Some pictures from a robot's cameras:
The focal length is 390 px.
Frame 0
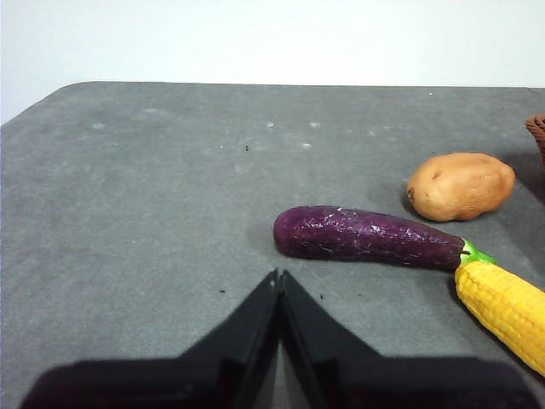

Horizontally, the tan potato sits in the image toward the right.
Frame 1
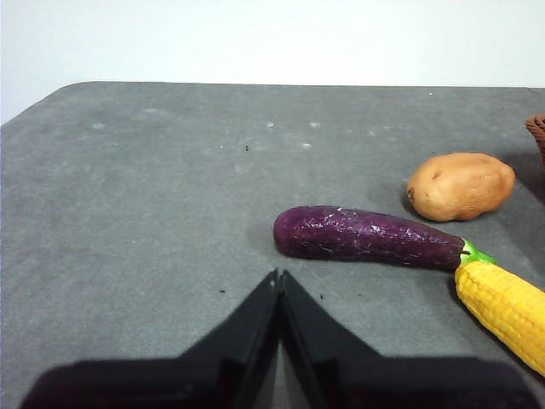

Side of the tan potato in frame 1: right.
